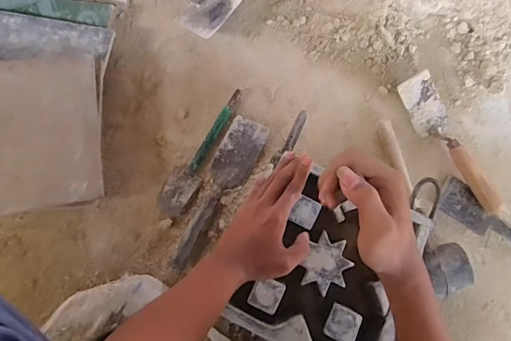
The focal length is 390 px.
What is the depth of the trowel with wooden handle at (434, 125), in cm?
68.7
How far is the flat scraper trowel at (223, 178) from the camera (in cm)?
65.5
